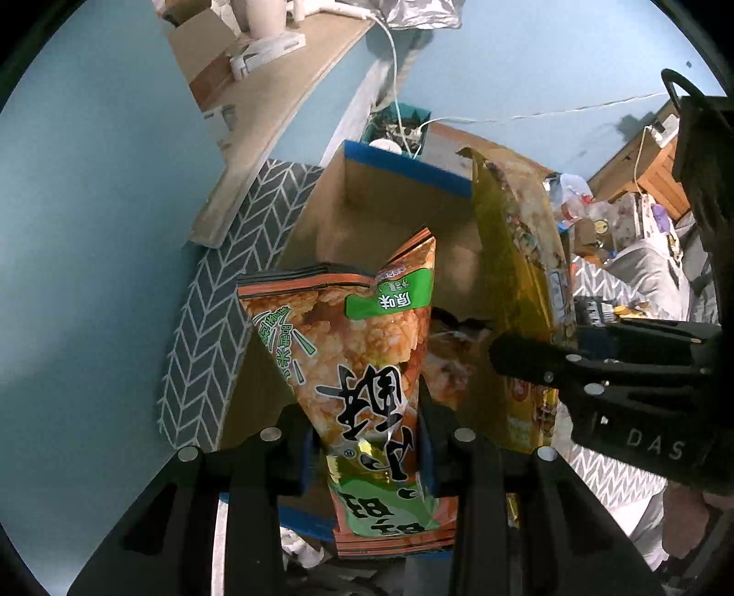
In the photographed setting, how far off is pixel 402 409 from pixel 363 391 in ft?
0.044

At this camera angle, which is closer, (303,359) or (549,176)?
(303,359)

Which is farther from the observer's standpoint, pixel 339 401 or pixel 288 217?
pixel 288 217

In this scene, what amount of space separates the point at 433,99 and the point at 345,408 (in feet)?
4.609

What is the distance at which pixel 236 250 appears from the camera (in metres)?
0.302

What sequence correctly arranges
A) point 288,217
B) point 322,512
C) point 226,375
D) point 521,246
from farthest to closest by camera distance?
point 288,217 → point 226,375 → point 322,512 → point 521,246

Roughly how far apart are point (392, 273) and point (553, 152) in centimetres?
154.3

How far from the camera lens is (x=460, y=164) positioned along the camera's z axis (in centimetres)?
117.2

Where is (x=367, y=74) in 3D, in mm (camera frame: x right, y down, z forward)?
(11, -818, 736)

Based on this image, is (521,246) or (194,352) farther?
(194,352)

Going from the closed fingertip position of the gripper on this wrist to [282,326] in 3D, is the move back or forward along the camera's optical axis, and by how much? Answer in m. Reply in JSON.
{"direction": "back", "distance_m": 0.036}

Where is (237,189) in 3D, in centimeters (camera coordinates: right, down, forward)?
(-14.6, -13.8, 28.2)

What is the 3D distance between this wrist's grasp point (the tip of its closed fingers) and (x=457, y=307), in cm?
19.7

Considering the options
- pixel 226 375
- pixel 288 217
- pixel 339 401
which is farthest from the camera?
pixel 288 217

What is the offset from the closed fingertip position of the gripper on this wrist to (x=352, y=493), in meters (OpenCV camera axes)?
(-0.004, 0.030, -0.047)

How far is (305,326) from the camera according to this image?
91mm

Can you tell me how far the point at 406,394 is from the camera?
3.27 inches

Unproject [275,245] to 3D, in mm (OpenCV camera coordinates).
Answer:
(-101, -72, 306)

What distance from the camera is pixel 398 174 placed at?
232 mm

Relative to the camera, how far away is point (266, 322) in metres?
0.097

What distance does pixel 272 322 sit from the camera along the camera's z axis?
96 millimetres

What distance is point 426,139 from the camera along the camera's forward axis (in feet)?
3.911

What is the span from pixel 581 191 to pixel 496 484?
1.553m

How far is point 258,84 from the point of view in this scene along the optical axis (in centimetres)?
32.8

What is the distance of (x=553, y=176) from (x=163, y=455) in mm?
1813

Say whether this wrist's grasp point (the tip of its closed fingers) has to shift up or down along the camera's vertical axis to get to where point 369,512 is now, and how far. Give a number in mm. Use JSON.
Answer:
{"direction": "down", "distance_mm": 41}

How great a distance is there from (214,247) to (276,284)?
23.5 centimetres
